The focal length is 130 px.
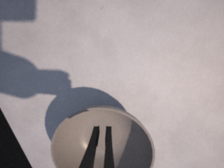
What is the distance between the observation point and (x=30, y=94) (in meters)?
0.21

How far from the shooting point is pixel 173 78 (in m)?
0.19

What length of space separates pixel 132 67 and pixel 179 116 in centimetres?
10.5

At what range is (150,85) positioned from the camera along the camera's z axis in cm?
19.4

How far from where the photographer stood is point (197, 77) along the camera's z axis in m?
0.19

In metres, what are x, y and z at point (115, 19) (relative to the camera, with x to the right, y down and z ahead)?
(0.004, -0.084, 0.174)

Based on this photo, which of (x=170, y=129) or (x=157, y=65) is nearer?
(x=157, y=65)

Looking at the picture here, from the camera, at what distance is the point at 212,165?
22.3 cm

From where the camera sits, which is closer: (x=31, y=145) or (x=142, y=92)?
(x=142, y=92)

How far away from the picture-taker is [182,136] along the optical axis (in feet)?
0.70

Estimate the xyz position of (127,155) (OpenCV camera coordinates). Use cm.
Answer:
(2.5, 11.2, 20.9)

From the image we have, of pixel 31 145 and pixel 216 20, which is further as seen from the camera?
pixel 31 145

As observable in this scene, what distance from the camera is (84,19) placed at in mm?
176

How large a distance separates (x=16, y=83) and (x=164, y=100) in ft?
0.74

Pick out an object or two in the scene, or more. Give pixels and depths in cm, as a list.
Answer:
- bowl [123,139]: 21.4 cm

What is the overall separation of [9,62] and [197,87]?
276 millimetres

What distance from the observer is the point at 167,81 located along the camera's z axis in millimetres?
191

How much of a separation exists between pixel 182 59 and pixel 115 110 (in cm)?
11.6
